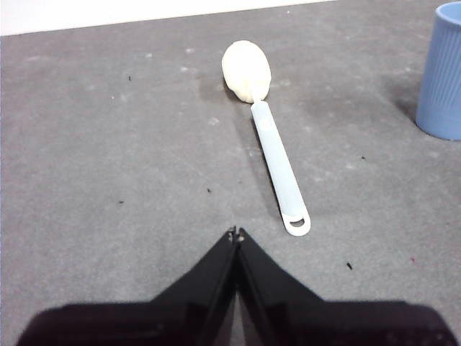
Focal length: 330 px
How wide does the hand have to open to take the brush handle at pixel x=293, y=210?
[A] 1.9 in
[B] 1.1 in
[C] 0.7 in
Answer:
[C] 0.7 in
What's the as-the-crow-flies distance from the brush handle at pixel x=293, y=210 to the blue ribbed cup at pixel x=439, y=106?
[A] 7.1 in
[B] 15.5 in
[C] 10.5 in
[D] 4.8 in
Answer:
[A] 7.1 in
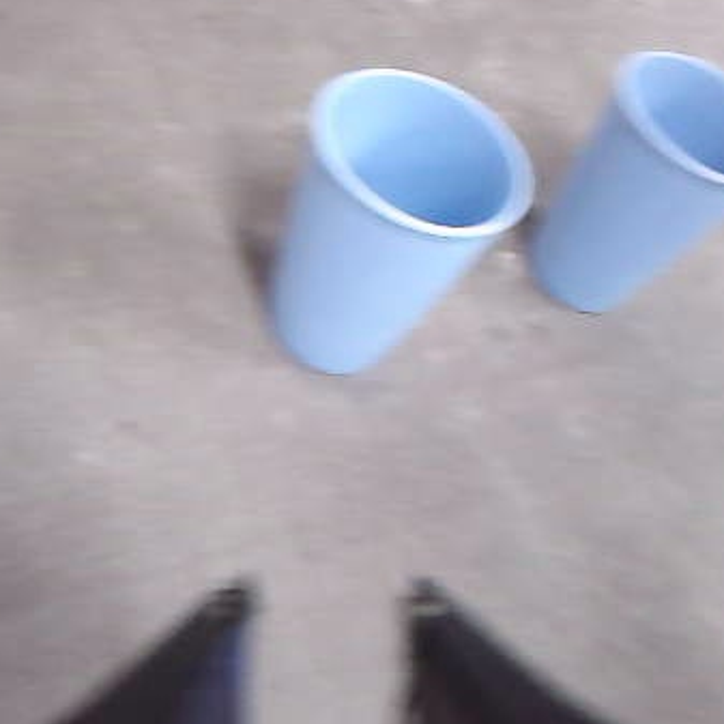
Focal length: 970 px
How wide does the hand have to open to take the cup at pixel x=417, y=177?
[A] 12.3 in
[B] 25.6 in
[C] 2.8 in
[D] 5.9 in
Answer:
[C] 2.8 in
